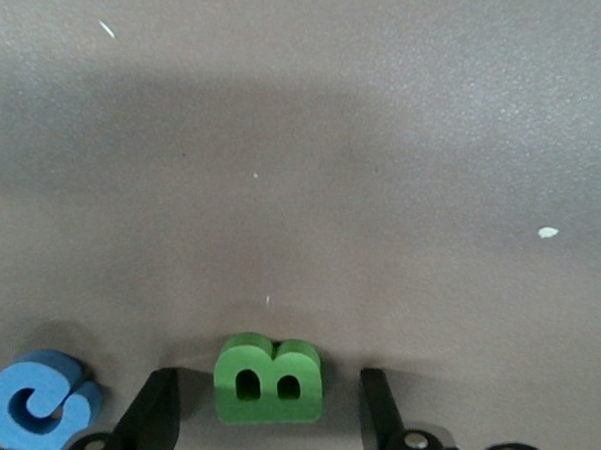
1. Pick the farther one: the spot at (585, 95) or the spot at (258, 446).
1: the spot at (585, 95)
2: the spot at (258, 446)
2
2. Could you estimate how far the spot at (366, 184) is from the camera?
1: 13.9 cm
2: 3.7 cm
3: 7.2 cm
1
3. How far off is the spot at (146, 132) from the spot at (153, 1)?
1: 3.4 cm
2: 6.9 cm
1
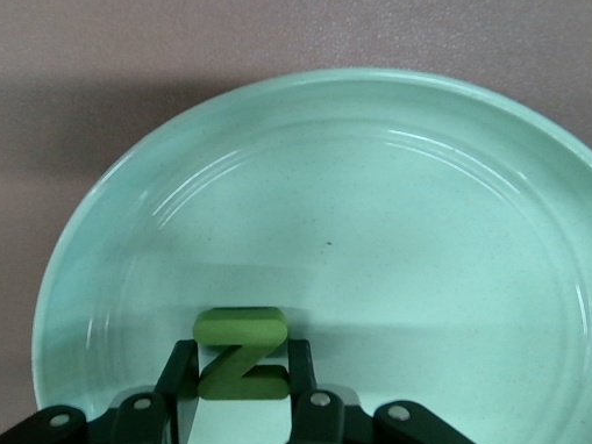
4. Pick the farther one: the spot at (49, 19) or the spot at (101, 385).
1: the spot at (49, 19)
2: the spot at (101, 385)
2
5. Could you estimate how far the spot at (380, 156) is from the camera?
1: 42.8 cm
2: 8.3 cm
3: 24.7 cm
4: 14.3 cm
4
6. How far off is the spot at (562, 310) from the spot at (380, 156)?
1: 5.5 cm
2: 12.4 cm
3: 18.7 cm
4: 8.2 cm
4
